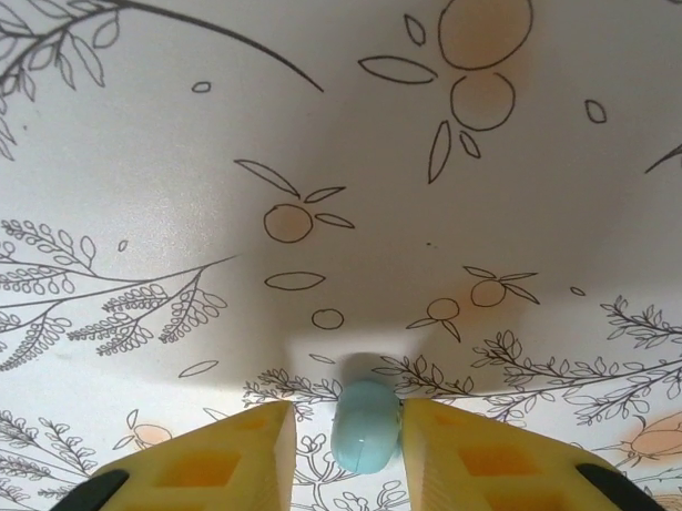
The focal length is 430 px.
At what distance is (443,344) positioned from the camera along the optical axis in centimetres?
9.0

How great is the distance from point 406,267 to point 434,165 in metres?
0.020

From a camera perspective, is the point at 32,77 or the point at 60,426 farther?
the point at 60,426

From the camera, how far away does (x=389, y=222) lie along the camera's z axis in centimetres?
7.6

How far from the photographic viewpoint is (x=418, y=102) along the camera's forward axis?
0.065 m

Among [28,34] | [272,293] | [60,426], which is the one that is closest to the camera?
[28,34]

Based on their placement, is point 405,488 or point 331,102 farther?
point 405,488

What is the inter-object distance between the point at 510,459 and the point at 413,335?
0.094ft

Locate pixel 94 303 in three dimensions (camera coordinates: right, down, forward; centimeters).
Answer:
(-5.0, 1.0, 8.8)

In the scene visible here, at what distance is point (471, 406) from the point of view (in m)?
0.100

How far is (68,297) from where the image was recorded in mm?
87

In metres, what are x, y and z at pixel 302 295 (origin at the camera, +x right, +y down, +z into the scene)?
(-0.008, 0.008, 0.085)

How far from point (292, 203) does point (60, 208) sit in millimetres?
42

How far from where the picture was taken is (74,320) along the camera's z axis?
0.091 metres

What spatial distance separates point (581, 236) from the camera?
0.076 m

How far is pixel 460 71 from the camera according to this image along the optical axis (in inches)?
2.44

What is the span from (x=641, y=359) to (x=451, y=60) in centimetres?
7.6

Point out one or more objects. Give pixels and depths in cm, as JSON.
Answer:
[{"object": "cloth-covered desk", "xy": [319, 134], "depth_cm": 6.8}, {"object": "loose earbud", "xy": [365, 427], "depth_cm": 9.2}]
